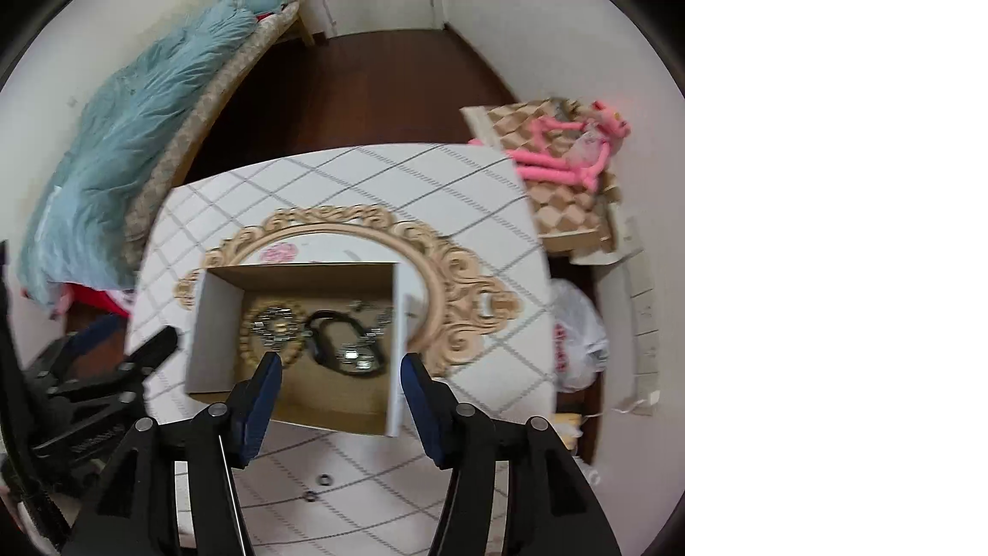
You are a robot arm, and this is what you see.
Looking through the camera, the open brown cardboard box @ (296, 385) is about 241 millimetres away.
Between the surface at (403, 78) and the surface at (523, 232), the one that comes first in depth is the surface at (523, 232).
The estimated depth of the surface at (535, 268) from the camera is 217 millimetres.
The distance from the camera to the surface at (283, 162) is 336 millimetres.
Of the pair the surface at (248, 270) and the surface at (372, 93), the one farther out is the surface at (372, 93).
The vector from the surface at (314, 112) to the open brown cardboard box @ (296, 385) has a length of 1212 millimetres.
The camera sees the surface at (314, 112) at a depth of 1023 millimetres.
